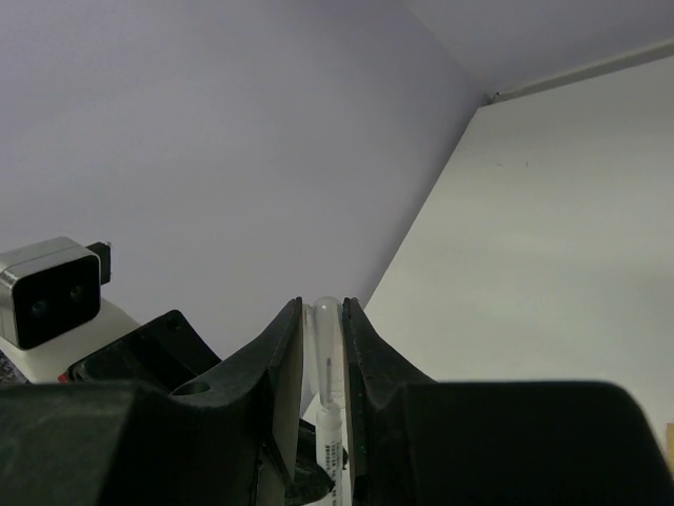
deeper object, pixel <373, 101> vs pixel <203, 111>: pixel <373, 101>
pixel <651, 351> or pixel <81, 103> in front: pixel <651, 351>
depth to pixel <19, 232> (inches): 19.8
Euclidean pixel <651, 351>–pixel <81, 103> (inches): 25.7
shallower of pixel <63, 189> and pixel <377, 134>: pixel <63, 189>
